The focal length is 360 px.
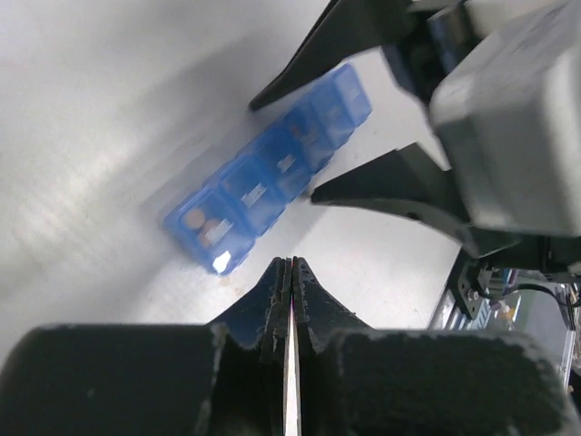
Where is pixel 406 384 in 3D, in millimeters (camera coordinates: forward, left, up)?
(31, -10, -14)

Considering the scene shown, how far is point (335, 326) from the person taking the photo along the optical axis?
0.254ft

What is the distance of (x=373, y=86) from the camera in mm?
300

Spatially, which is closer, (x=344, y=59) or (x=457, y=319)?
(x=344, y=59)

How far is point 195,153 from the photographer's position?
189mm

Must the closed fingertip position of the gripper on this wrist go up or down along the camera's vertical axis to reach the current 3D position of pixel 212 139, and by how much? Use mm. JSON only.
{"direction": "up", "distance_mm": 63}

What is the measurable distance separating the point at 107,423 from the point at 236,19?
0.226 meters

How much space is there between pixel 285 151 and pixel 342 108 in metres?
0.062

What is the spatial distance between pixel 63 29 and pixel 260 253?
14.4 cm

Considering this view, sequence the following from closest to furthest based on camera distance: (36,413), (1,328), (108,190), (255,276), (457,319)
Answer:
(36,413) < (1,328) < (108,190) < (255,276) < (457,319)

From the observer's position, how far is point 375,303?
0.961ft

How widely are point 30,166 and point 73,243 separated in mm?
35

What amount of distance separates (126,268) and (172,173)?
0.052 m

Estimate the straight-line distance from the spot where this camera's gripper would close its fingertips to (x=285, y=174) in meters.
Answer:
0.069

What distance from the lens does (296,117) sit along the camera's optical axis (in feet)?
0.692

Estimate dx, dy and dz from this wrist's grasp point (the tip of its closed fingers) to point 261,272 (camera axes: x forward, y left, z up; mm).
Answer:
(67, 18, -13)

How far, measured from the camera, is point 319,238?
250 mm

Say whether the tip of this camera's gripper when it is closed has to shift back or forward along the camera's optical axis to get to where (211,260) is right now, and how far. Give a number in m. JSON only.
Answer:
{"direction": "forward", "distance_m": 0.024}

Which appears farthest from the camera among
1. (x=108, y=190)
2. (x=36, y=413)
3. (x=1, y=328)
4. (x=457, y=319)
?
(x=457, y=319)

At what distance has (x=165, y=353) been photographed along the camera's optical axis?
33 mm

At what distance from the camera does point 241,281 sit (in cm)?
20.6

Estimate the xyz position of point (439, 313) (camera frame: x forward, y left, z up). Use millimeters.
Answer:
(370, -155, -96)

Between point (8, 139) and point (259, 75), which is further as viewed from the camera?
point (259, 75)

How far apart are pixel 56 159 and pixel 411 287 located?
294 mm

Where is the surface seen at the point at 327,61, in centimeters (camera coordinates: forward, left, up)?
(15.5, -1.6, 7.0)

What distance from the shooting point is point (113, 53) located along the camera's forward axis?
6.41 inches

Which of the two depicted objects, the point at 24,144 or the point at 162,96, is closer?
the point at 24,144
